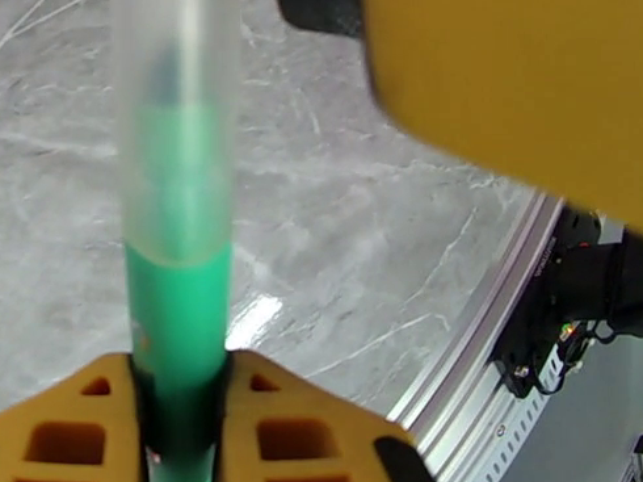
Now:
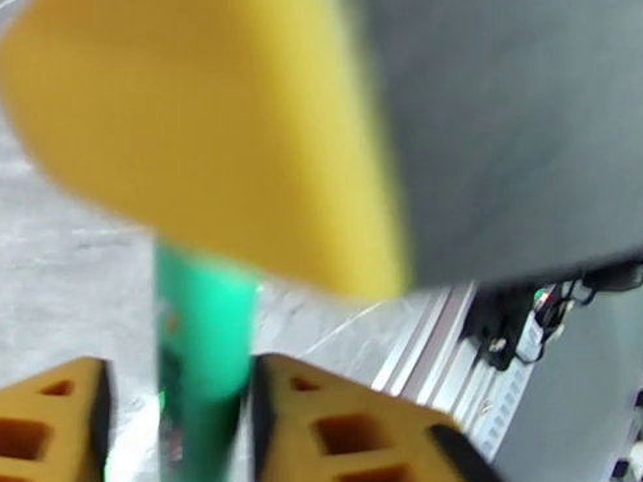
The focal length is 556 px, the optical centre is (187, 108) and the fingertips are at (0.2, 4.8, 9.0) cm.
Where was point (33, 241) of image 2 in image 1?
[110, 224]
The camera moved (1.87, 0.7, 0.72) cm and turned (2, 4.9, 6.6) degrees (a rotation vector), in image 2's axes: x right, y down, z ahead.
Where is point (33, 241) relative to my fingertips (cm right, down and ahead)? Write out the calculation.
Match in image 1: (110, 224)
Lens distortion: too large to triangulate
Estimated depth ≈ 23.0 cm
Right of the camera ≈ -6.7 cm
Down from the camera ≈ 5.8 cm
From the fingertips = (right, down, depth) − fingertips = (-6.7, 5.8, 23.0) − (0.2, 4.8, 9.0) = (-6.9, 1.0, 14.0) cm
If I closed now, would that point be between the fingertips? no
